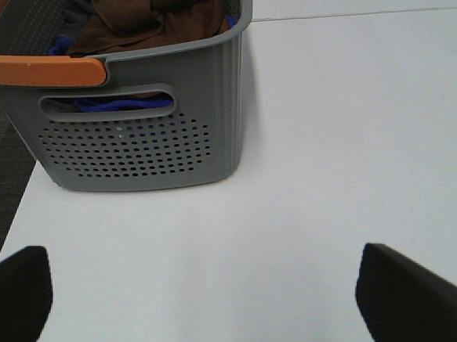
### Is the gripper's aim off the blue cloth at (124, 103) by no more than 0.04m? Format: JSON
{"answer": false}

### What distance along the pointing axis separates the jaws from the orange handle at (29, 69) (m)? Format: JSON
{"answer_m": 0.214}

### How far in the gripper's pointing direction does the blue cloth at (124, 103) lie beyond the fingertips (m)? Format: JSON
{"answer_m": 0.251}

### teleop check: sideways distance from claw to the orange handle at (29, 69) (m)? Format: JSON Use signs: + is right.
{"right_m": -0.134}

